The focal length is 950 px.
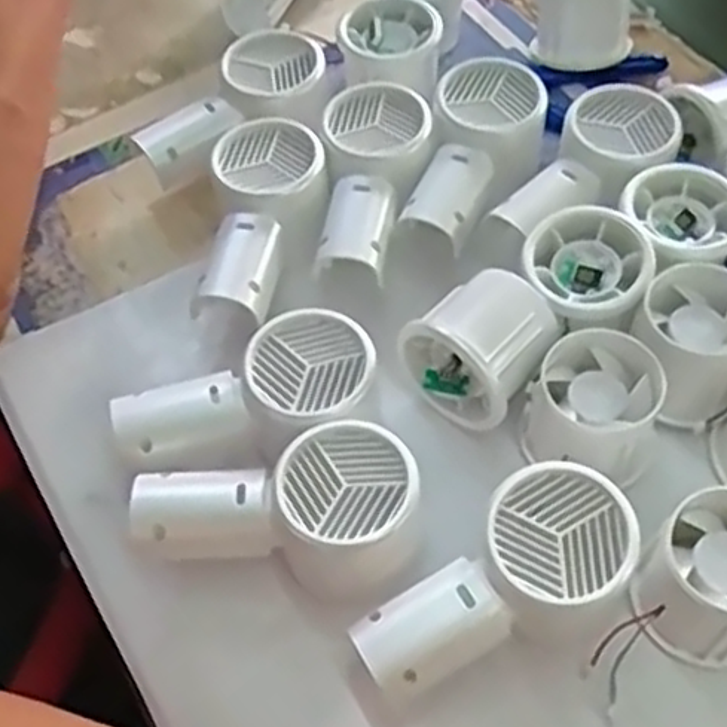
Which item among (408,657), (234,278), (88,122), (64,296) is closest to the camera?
(408,657)

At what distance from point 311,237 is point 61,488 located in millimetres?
169

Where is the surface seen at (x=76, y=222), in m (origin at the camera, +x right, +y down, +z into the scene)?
(-0.157, -0.077, 0.520)

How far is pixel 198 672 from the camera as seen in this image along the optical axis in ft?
1.29

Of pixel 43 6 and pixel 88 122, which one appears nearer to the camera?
pixel 43 6

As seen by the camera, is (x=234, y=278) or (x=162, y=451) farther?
(x=234, y=278)

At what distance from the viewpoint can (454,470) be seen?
43.8 centimetres

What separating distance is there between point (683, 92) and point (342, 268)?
19.8cm

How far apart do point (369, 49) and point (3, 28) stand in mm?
195

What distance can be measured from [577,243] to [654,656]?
0.598 feet

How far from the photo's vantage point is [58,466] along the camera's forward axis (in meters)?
0.44

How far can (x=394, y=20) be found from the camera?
1.752ft

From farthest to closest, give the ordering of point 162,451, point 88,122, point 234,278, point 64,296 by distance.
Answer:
point 88,122, point 64,296, point 234,278, point 162,451

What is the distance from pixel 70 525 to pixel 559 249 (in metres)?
0.26

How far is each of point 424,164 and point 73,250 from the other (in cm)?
19.2

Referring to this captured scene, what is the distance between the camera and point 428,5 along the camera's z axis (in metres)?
0.52

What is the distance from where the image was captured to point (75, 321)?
18.86 inches

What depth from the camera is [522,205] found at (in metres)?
0.47

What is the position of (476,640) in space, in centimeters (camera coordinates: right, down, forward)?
(4.2, 10.3, 35.6)

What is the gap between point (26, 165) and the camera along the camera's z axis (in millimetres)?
461

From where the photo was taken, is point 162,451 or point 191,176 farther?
point 191,176

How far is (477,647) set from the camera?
35.7 cm

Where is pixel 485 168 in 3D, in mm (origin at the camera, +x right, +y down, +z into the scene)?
(60, -97, 470)
